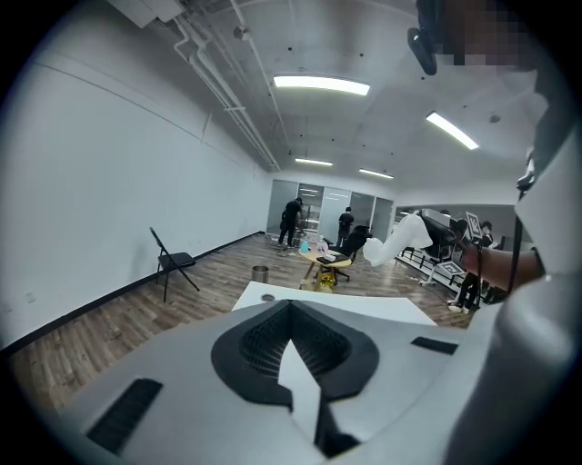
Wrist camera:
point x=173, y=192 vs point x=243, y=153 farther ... point x=243, y=153
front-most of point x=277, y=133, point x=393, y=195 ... point x=277, y=133
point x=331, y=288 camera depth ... 5.3 feet
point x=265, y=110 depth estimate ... 9.2 feet
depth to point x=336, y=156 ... 16.6 feet
